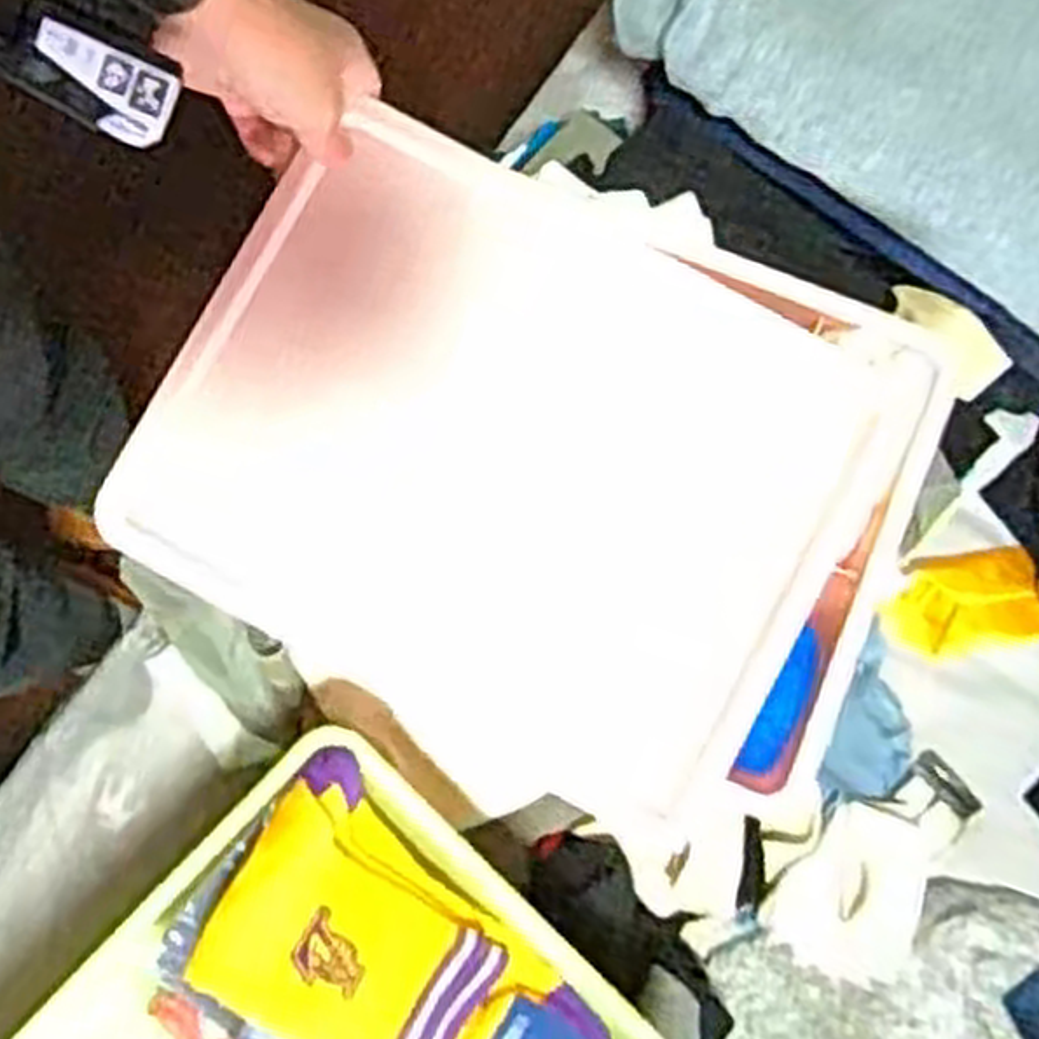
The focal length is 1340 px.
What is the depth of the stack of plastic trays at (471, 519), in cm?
63.8
